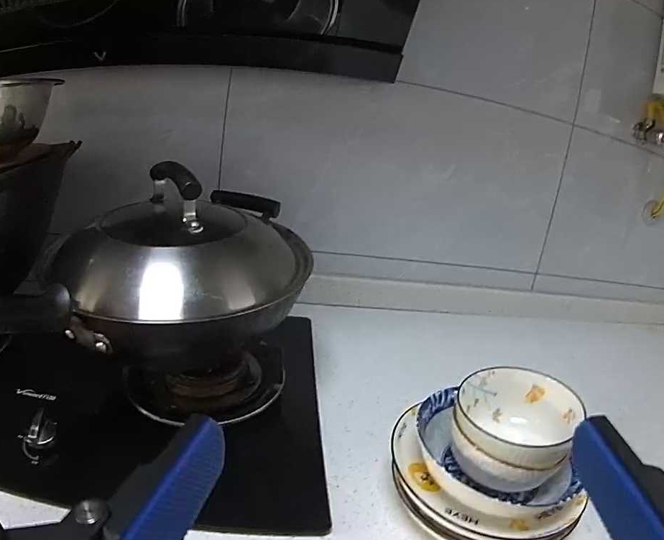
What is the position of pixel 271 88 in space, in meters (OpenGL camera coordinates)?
(-0.099, 0.273, -0.629)

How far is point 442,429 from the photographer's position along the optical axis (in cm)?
38.5

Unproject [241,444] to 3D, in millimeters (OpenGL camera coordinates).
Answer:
(-97, -174, -419)

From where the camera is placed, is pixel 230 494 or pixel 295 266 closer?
pixel 230 494

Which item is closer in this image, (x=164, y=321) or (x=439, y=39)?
(x=164, y=321)

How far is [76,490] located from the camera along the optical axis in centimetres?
32.3

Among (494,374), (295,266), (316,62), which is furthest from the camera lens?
(316,62)

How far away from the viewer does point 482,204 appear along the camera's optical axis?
2.369 ft

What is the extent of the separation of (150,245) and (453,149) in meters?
0.500

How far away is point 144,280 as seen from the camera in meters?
0.365

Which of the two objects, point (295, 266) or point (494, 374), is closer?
point (494, 374)

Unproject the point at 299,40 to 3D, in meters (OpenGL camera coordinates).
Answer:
(-0.053, 0.308, -0.541)

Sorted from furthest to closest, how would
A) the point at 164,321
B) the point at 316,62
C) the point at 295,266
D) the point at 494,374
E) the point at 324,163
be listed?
1. the point at 324,163
2. the point at 316,62
3. the point at 295,266
4. the point at 494,374
5. the point at 164,321

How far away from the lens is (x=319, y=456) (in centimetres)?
41.5

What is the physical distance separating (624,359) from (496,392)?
1.546ft

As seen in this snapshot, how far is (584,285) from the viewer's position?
2.627 ft

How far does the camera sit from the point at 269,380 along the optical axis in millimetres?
517

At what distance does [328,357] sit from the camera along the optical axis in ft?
1.979

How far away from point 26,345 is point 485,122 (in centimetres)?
78.1

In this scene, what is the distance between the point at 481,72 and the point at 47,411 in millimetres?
768

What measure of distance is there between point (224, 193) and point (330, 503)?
0.458 m

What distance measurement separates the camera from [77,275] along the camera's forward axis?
0.367 m

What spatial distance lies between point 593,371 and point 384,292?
389mm
